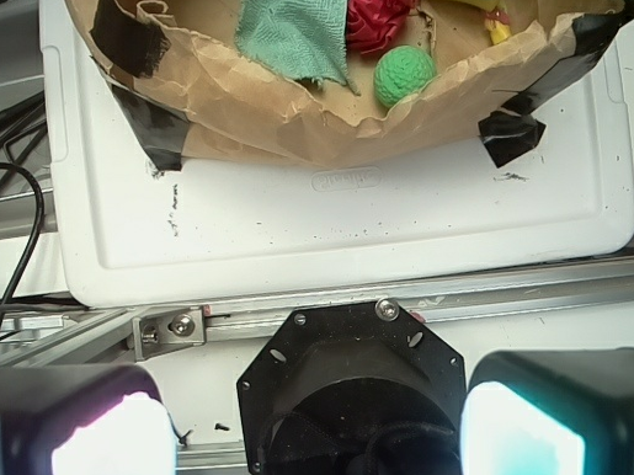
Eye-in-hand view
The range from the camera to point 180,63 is 0.164 m.
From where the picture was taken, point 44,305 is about 0.344 m away.
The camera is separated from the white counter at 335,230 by 0.299 m.
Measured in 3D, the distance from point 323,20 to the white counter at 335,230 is 0.140 m.
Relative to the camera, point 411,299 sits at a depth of 0.298 m.
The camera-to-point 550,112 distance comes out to 0.296 m.
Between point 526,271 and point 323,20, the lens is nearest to point 323,20.
